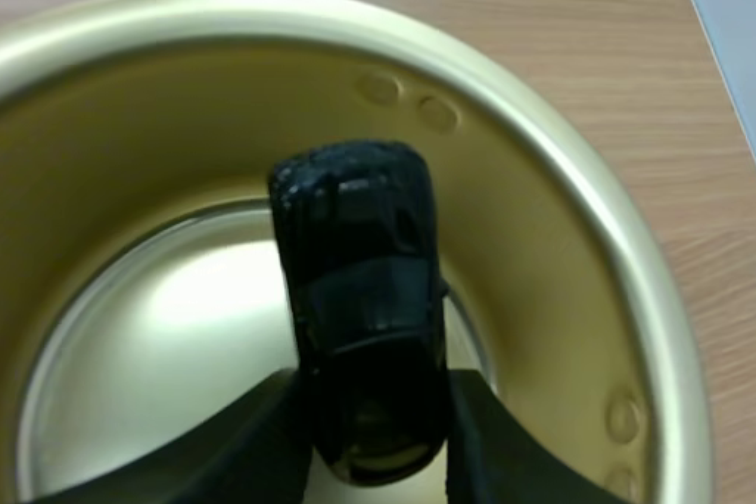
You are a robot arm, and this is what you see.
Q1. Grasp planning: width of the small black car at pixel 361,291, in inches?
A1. 1.0

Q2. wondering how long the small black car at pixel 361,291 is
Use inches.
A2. 2.6

